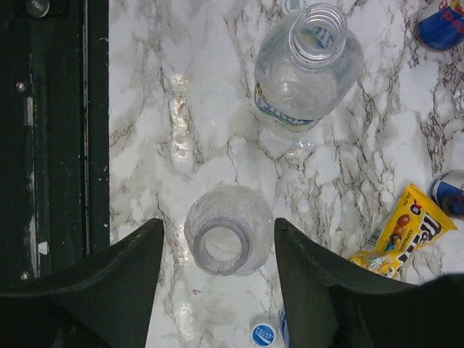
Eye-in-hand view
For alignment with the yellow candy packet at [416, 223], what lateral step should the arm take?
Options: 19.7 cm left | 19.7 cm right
19.7 cm right
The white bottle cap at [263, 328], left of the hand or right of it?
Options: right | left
right
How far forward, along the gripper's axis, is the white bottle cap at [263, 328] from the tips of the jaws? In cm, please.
1.5 cm
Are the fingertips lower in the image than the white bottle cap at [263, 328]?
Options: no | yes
no
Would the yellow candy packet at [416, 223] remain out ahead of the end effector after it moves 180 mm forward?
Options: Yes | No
No
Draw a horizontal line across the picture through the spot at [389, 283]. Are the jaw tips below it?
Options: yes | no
no
